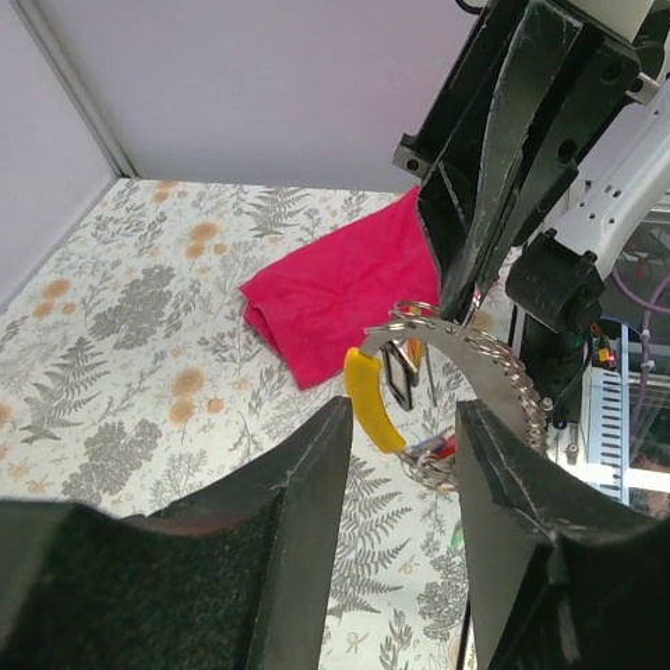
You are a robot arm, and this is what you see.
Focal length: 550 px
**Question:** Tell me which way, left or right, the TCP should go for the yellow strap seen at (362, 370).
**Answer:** Should be left.

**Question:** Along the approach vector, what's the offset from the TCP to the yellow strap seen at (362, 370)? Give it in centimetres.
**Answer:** Approx. 5.0 cm.

